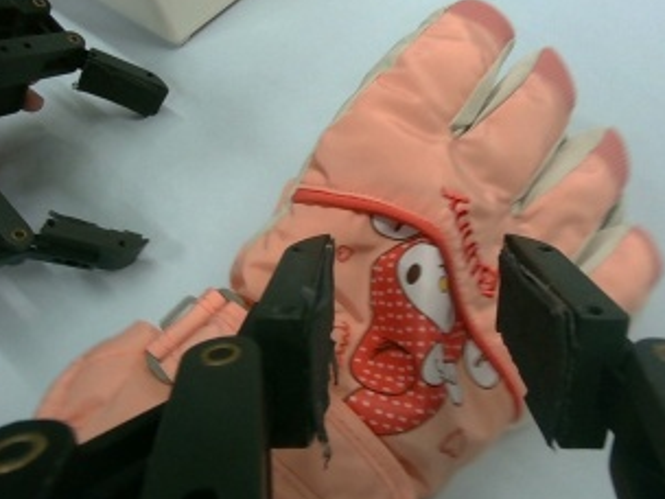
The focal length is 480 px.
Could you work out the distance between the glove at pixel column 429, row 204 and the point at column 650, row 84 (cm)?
Around 19.2 cm.

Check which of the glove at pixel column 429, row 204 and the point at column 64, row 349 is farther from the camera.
The farther one is the point at column 64, row 349.

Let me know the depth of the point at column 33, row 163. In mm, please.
The depth is 274 mm.

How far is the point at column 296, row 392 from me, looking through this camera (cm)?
7.5 cm from the camera.

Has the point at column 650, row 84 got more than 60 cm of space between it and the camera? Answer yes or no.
no

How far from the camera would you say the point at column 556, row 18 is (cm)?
The camera is 27.1 cm from the point at column 556, row 18.

